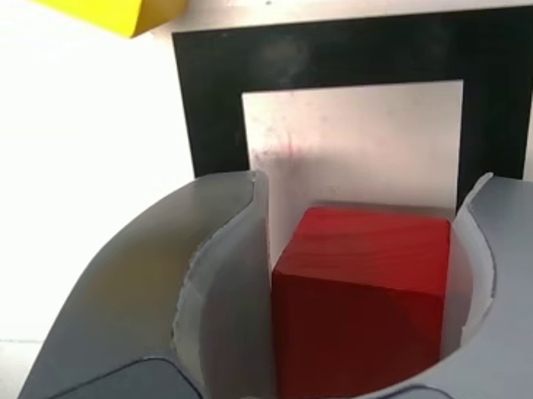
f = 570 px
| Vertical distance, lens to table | 16 cm |
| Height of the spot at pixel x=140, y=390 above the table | 11 cm |
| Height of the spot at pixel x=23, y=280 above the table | 0 cm |
